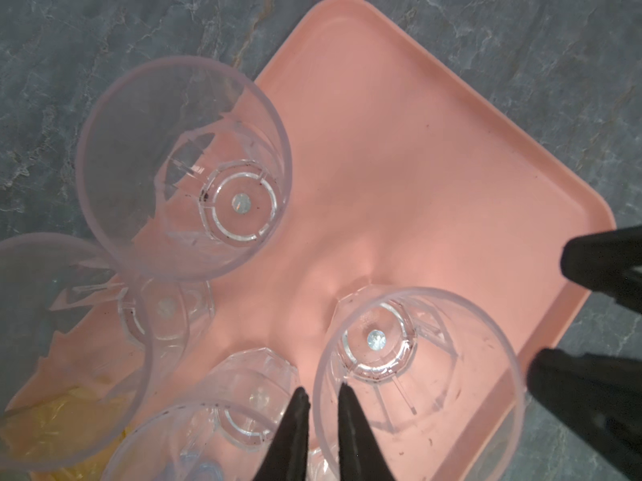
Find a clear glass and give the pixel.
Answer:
(417, 375)

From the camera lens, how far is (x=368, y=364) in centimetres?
19.0

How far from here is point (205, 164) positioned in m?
0.19

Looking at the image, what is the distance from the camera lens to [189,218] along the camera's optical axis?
194 mm

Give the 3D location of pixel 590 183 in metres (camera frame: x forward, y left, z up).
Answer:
(0.203, -0.205, 0.041)

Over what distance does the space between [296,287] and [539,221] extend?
185mm

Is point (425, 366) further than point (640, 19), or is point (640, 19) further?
point (640, 19)

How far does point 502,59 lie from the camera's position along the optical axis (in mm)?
206

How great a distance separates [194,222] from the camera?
0.20m

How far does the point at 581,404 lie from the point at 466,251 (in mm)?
144

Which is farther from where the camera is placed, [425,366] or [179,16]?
[179,16]

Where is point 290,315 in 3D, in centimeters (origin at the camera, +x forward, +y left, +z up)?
(19.3, 2.2, -5.1)

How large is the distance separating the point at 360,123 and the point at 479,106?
85mm

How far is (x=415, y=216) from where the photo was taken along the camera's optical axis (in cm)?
19.7

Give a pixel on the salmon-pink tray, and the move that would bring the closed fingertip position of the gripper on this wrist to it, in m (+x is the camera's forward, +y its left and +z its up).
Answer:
[401,145], offset (0.106, -0.059, 0.118)

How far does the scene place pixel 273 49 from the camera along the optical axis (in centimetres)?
20.5

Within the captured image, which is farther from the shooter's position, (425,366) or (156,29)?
(156,29)

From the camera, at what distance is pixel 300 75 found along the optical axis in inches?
7.88

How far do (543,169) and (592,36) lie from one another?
0.11 m
